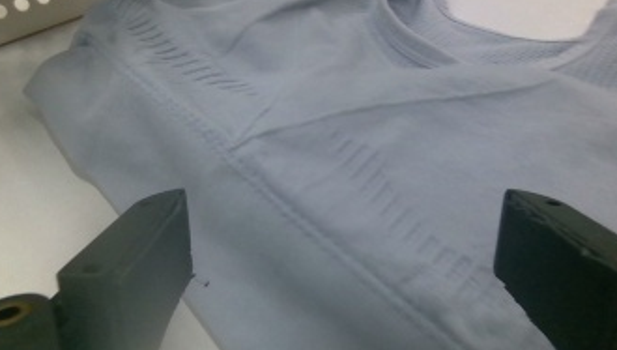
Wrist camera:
If you measured straight from the spot at pixel 79,100 to the spot at pixel 100,199 with a ruler, what would you get in cm?
Looks like 6.0 cm.
If you measured straight from the spot at pixel 569,326 to the spot at pixel 53,100 with a ruler, what would you get in cm?
Looks like 25.3 cm.
If you measured straight from the spot at pixel 328,240 to the spot at pixel 103,113 with a ruler, what would you get in cm?
Looks like 13.6 cm.
I'd like the distance from the camera to the spot at pixel 159,206. (in cm)
8.9 cm, roughly.
